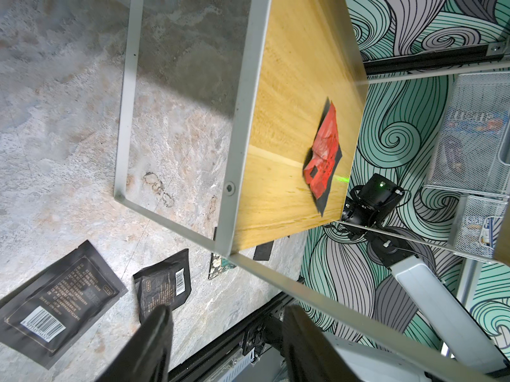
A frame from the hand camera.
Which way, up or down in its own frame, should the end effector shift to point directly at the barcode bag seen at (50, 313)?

down

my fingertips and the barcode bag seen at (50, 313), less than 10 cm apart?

no

